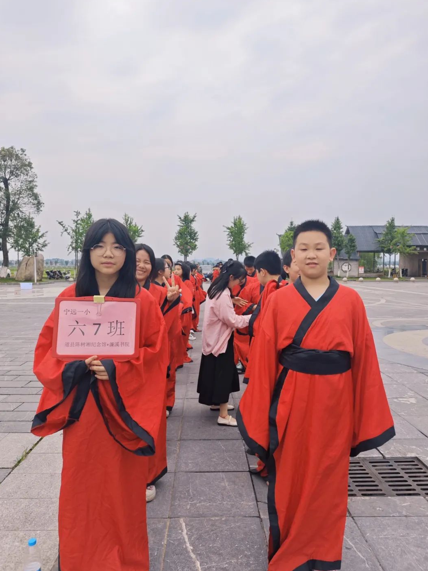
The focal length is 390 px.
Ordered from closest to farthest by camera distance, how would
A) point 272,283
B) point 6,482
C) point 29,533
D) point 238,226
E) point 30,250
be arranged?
point 29,533
point 6,482
point 272,283
point 30,250
point 238,226

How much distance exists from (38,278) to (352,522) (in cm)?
3688

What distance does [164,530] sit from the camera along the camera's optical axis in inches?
97.4

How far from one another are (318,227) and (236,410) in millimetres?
3079

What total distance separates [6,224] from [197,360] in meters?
34.5

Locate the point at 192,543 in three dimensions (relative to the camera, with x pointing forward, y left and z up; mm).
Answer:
(2350, 129, -1540)

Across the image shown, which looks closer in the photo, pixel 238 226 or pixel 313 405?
pixel 313 405

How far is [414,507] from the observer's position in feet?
9.08

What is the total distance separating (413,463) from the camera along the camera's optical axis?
3398mm

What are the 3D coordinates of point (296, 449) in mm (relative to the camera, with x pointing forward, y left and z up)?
(2119, -441, -882)

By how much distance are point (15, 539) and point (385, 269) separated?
55.7 metres

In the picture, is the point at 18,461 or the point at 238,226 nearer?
the point at 18,461

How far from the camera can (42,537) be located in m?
2.42

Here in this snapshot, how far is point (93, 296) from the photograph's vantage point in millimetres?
1970

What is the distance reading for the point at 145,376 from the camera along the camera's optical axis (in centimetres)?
213

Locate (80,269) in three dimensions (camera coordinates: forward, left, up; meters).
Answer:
(2.18, 0.74, 0.09)

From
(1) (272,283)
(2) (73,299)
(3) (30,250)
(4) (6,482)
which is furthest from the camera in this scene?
(3) (30,250)

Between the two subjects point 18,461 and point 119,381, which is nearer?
point 119,381

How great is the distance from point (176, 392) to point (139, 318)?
3543 mm

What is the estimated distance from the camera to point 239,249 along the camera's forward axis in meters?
49.4

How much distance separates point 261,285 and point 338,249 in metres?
45.1

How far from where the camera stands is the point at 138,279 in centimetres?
346

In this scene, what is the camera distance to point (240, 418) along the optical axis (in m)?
2.28
